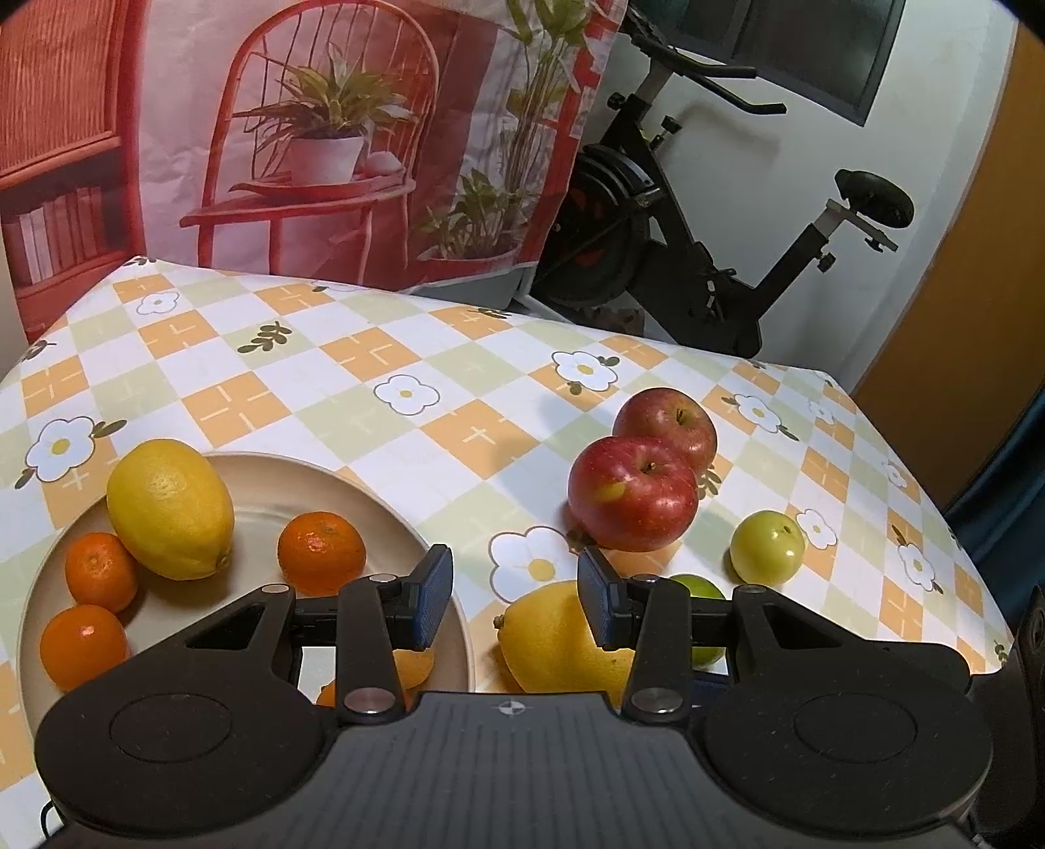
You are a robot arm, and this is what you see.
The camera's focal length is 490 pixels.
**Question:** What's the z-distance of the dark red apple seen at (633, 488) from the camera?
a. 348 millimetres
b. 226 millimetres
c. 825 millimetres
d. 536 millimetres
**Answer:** b

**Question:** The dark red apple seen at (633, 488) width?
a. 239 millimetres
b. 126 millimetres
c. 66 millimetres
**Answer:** c

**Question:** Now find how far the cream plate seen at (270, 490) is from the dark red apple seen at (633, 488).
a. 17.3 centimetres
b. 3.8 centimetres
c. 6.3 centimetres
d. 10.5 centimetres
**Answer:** a

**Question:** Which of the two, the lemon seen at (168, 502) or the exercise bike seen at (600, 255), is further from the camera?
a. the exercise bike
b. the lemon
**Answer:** a

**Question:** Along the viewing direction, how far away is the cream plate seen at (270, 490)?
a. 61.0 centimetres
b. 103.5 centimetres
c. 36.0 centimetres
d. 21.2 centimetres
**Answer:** d

